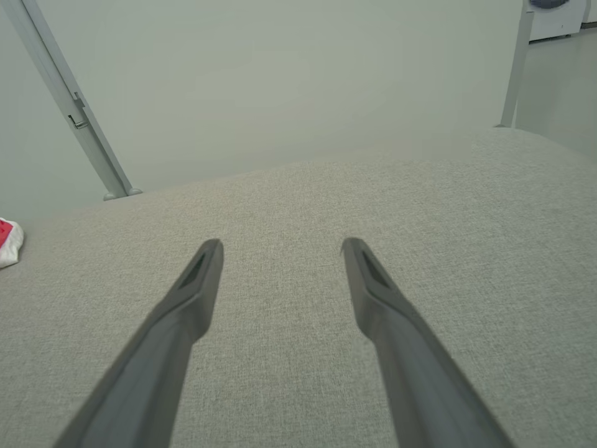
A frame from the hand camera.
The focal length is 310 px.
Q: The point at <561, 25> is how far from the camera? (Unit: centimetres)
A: The camera is 256.1 centimetres from the point at <561, 25>.
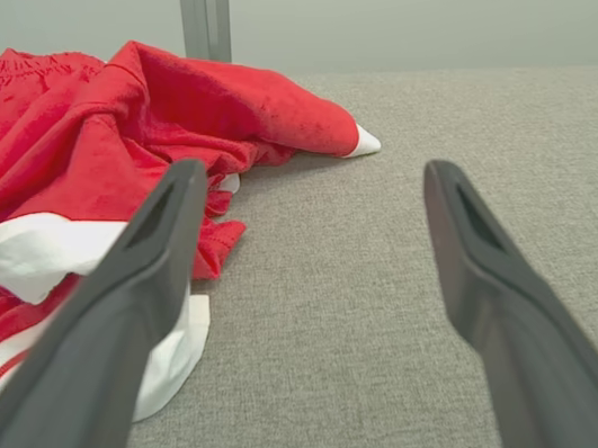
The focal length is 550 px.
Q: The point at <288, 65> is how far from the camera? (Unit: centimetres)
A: The camera is 75.4 centimetres from the point at <288, 65>.
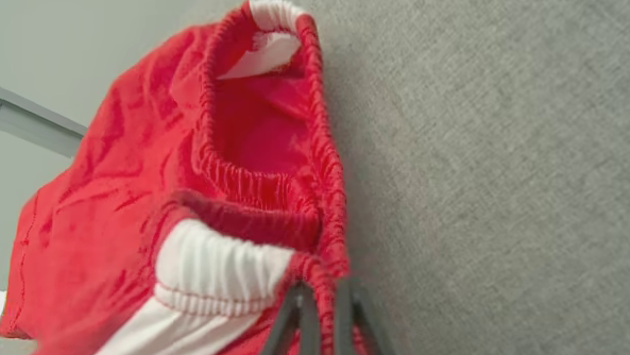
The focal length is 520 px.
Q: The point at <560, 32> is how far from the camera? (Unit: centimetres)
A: The camera is 13.7 centimetres from the point at <560, 32>.
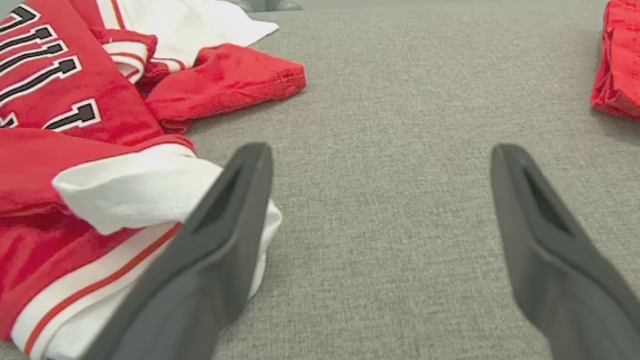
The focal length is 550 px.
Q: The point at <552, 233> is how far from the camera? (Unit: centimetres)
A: The camera is 7.9 centimetres from the point at <552, 233>.
